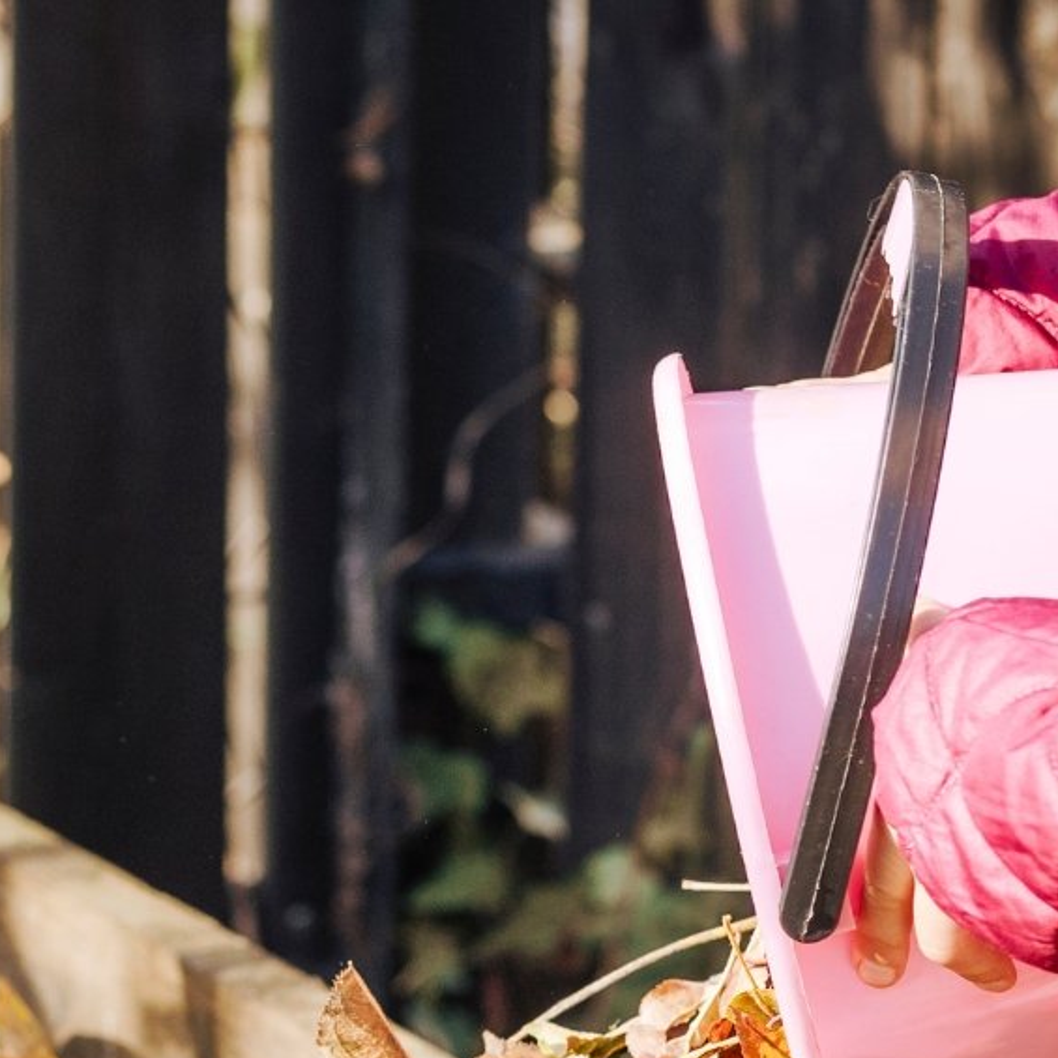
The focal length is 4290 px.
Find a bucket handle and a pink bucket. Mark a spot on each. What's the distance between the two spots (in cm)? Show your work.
Bucket handle: pixel (899, 514), depth ≈ 99.8 cm
Pink bucket: pixel (995, 529), depth ≈ 104.2 cm
Difference in the image plane ≈ 3.2 cm
Depth difference = 104.2 - 99.8 = 4.4 cm
Straight-line distance = √(difference in the image plane² + depth difference²) = √(3.2² + 4.4²) = 5.4 cm
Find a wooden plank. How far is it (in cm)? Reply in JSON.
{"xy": [15, 922], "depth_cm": 149.4}
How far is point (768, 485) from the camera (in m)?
1.046
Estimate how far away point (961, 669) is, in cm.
100.6
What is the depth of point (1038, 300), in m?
1.132
